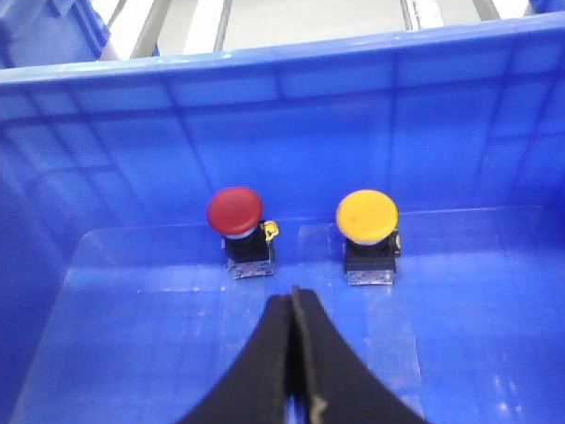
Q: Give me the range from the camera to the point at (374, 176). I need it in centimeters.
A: 34.7 cm
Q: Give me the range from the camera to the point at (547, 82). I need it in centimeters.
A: 27.8 cm
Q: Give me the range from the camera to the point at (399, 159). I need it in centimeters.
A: 33.2 cm
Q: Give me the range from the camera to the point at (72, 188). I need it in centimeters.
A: 36.7 cm
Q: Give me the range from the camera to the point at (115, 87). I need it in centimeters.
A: 28.7 cm
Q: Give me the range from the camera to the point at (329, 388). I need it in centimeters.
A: 7.3 cm
